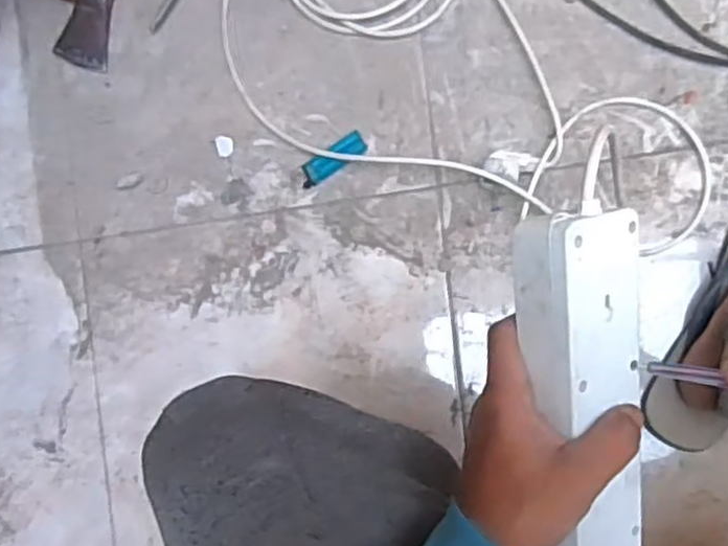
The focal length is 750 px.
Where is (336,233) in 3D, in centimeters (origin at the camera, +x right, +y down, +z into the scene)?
(-2.7, -3.5, 79.0)

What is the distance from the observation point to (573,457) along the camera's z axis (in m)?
0.353

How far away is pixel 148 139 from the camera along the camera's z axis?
0.841m

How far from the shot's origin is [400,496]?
428 millimetres

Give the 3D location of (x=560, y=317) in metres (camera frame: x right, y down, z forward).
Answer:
(0.094, 0.023, 0.356)

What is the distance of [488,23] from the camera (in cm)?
77.9

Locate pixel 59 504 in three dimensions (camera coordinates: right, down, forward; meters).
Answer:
(-0.339, 0.262, 0.823)

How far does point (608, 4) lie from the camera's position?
752 millimetres

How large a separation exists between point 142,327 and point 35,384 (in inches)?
5.62

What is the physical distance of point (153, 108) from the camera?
845 mm

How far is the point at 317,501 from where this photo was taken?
408 mm

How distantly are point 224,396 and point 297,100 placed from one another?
0.460 metres

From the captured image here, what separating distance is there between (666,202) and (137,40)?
0.572 m

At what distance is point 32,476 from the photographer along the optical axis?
83.6 centimetres

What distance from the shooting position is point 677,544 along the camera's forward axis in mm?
690

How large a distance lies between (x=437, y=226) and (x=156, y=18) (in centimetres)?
37.3

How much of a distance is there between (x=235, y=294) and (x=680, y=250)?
449 millimetres

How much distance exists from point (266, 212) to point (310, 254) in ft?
0.215
